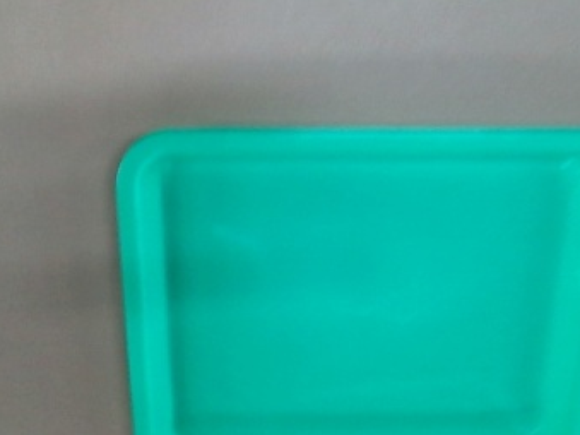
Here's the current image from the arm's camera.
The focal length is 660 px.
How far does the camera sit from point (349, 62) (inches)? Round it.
From the lens, point (349, 62) is about 17 inches away.

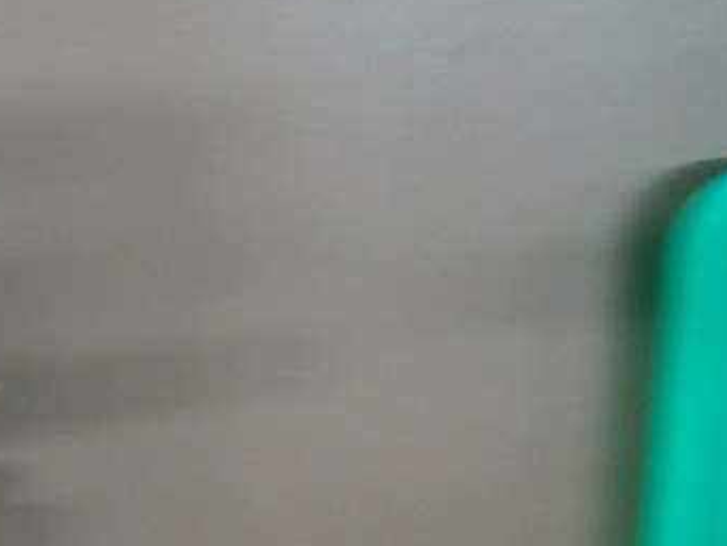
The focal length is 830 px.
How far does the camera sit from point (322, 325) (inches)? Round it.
From the lens, point (322, 325) is about 13 inches away.

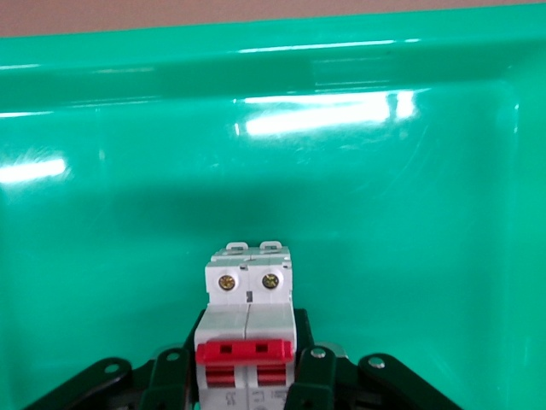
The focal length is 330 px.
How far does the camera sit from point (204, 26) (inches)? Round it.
From the lens, point (204, 26) is about 6 inches away.

